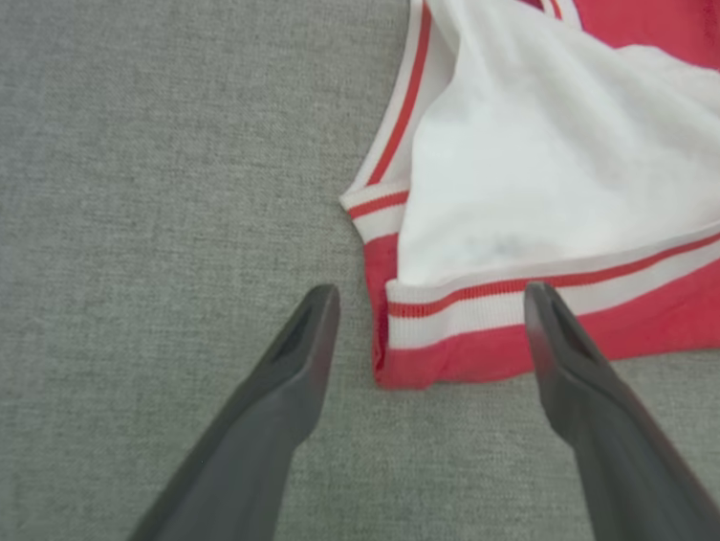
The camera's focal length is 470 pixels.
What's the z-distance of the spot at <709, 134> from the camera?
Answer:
~13.5 cm
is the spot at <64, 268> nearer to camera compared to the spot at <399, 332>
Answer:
no
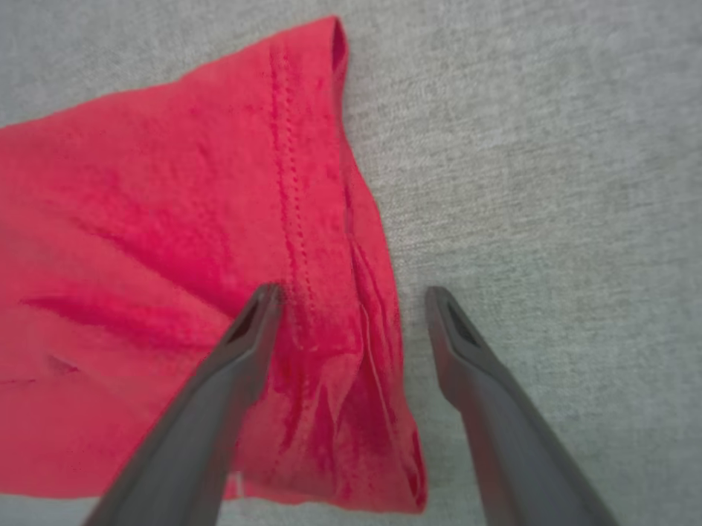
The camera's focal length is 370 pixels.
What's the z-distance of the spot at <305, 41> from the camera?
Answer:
~8.9 cm
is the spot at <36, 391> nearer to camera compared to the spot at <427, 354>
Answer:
no
